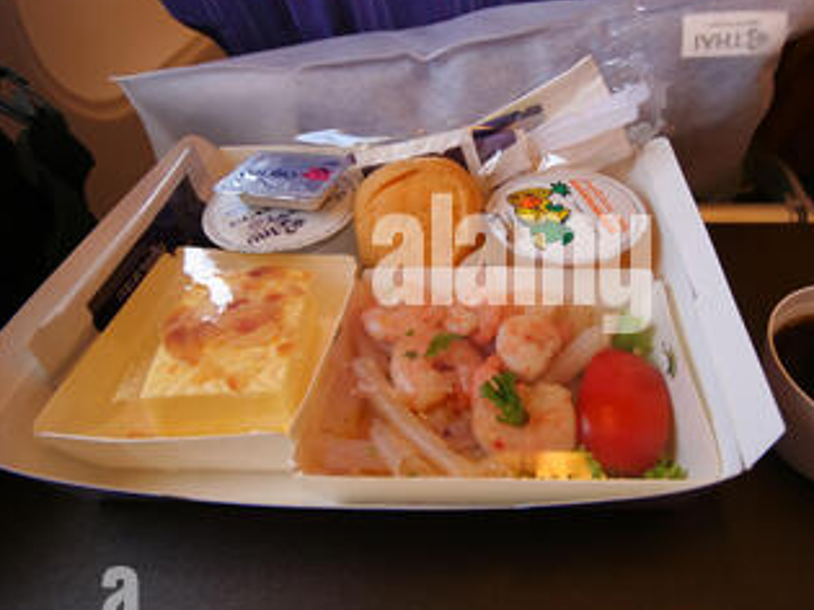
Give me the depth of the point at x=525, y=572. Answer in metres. Approximately 0.240 meters.
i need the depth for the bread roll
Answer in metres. Approximately 0.321 meters.
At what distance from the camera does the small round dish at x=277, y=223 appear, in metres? Approximately 0.328 meters.
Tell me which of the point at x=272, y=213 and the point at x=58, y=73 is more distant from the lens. The point at x=58, y=73.
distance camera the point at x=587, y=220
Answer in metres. Approximately 0.321 meters.
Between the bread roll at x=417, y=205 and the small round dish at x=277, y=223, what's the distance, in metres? Approximately 0.069 meters.
